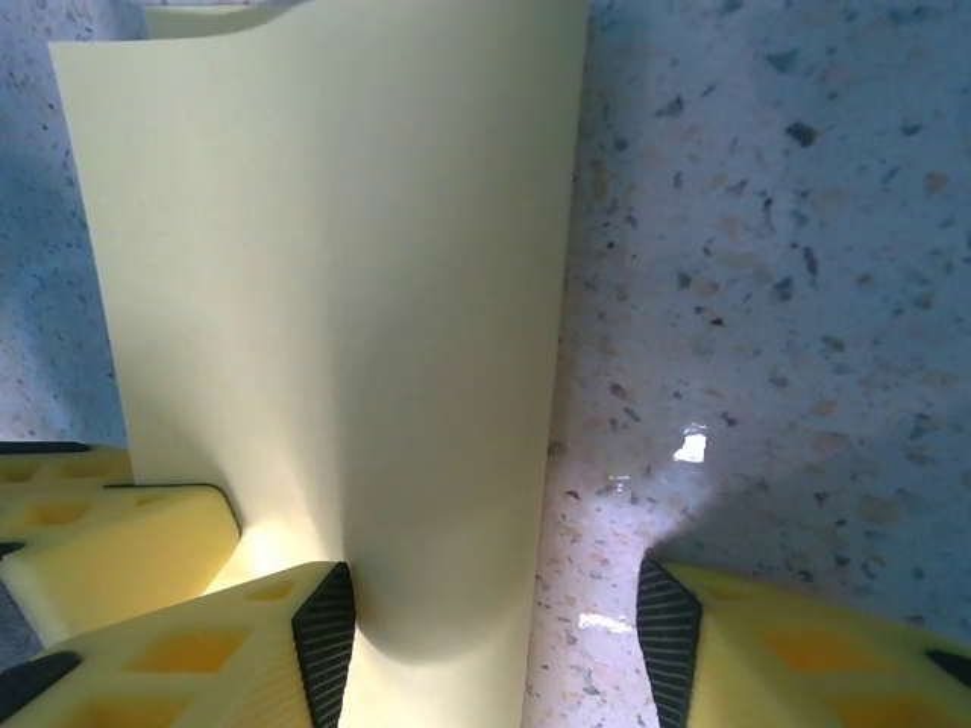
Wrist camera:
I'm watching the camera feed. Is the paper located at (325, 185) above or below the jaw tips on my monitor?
above

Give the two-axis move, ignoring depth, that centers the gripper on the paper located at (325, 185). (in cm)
2.4 cm to the left, 5.9 cm up

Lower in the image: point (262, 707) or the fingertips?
point (262, 707)

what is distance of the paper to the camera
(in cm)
8.3 cm

